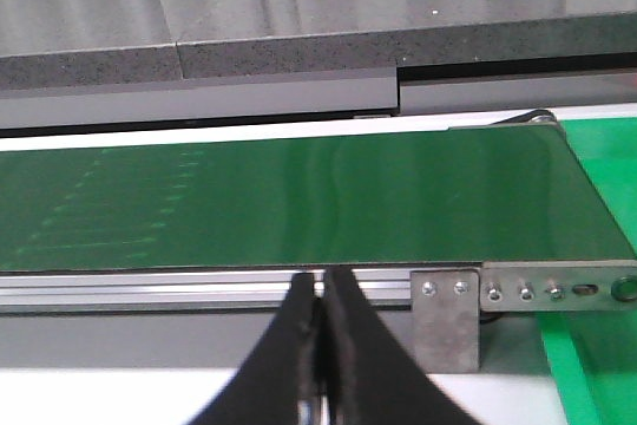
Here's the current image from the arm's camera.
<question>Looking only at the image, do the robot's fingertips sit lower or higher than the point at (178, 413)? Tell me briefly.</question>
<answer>In the image, the robot's fingertips appear higher than the point at (178, 413).</answer>
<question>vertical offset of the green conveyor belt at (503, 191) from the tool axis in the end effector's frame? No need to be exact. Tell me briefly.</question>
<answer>The gripper should go 7 cm down.</answer>
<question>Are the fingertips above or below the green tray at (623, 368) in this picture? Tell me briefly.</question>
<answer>In the picture, the fingertips are above the green tray at (623, 368).</answer>
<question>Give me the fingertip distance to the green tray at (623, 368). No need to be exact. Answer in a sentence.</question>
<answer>Measured from the fingertips, the green tray at (623, 368) is 25 cm away.</answer>
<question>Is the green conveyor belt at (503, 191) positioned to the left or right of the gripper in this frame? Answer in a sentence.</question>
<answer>With the gripper as reference, the green conveyor belt at (503, 191) sits to the right.</answer>
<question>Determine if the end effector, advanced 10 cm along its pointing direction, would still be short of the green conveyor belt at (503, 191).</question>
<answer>yes</answer>
